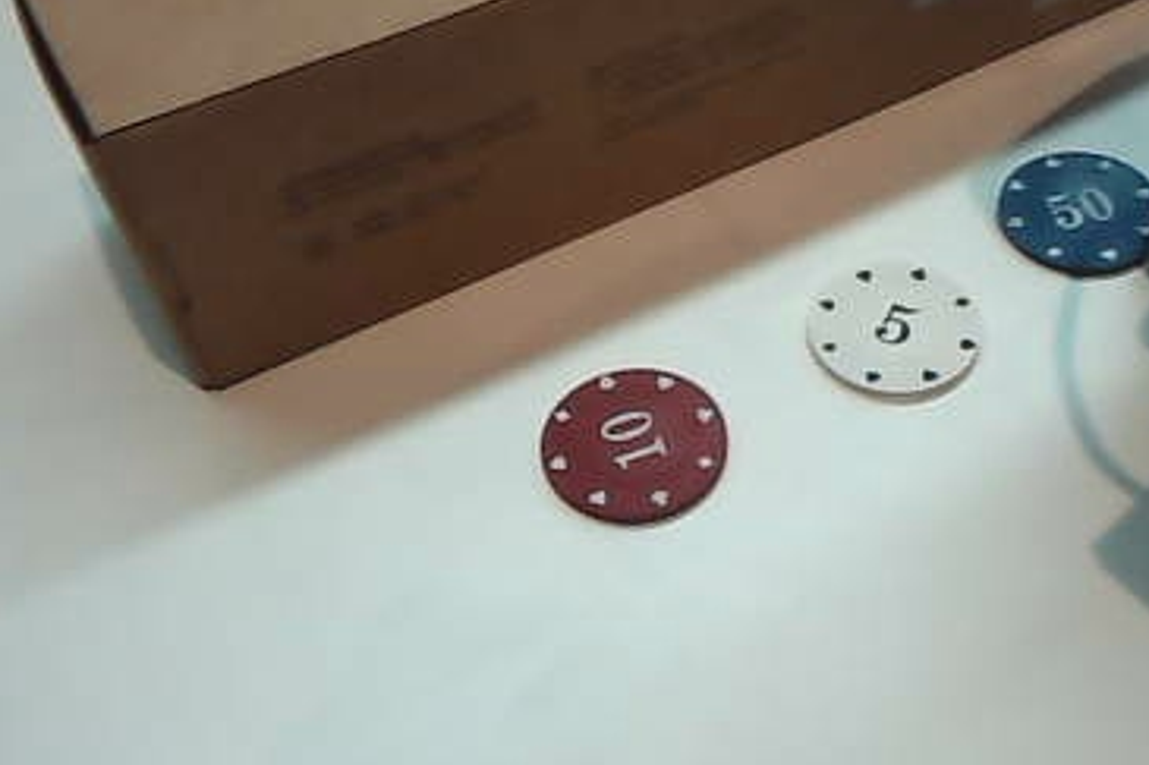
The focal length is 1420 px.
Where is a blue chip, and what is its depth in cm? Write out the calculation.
Location: (1084, 212)
Edges: (1008, 176), (1146, 245)
Apparent span = √((1146 − 1008)² + (245 − 176)²) = 154 px
Real span ≈ 3.6 cm
Depth = focal length × real span / apparent span = 1420 × 3.6 / 154 = 33.2 cm
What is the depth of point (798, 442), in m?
0.29
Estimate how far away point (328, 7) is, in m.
0.27
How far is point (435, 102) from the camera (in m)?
0.28
